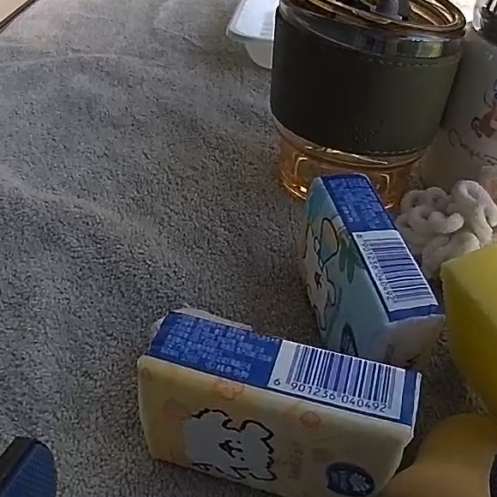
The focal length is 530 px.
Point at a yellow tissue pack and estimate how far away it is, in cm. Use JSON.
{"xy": [275, 424], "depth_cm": 13.7}
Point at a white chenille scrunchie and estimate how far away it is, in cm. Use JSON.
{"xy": [481, 206], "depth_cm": 19.9}
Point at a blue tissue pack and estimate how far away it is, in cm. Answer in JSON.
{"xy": [365, 270], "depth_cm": 16.4}
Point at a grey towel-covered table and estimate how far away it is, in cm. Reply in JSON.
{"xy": [18, 278], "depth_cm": 21.7}
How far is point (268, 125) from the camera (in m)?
0.32
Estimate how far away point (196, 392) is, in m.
0.14
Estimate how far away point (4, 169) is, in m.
0.27
